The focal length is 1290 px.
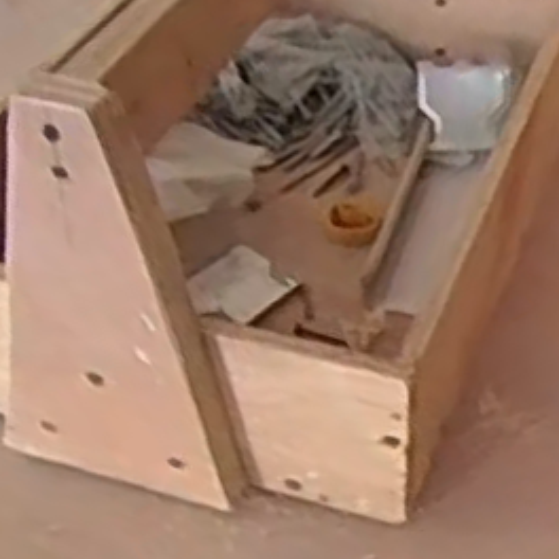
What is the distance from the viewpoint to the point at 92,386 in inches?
22.20

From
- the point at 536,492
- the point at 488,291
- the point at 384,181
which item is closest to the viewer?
the point at 536,492

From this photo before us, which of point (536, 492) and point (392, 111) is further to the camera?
point (392, 111)

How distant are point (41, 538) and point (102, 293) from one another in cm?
12.8

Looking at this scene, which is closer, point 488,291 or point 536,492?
point 536,492

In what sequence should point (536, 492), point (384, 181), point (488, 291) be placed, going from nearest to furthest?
1. point (536, 492)
2. point (488, 291)
3. point (384, 181)

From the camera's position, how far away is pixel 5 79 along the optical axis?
36.32 inches

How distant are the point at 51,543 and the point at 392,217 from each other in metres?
0.249

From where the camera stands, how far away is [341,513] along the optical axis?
0.577 meters

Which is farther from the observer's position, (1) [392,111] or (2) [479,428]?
(1) [392,111]

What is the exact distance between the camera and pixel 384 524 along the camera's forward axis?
22.40 inches

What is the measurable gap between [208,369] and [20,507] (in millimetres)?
122

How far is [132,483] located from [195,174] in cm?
17.8

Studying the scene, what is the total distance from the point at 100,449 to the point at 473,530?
169 mm

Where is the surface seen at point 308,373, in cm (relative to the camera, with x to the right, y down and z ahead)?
(1.2, 3.8, 53.1)

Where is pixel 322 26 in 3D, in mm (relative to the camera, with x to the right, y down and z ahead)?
(27, -161, 814)

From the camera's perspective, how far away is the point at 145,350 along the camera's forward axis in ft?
1.755

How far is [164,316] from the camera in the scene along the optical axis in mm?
517

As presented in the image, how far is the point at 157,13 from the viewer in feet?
1.700

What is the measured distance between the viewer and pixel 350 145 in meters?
0.765

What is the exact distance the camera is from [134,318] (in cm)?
52.5

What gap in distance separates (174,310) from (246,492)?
112 mm

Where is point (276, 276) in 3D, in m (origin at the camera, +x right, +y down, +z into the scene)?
(-0.001, -0.002, 0.689)
